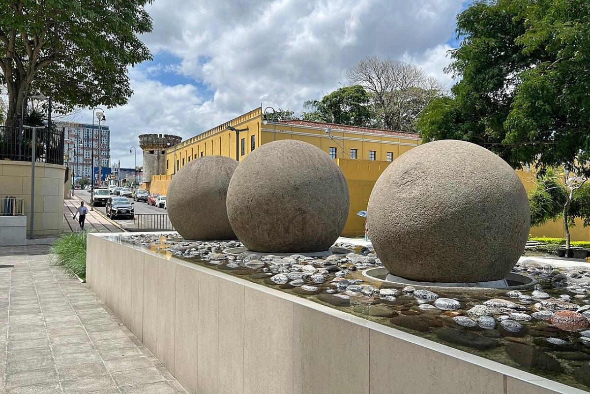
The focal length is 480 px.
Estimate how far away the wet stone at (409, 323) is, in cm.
349.8
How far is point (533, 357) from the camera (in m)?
2.707
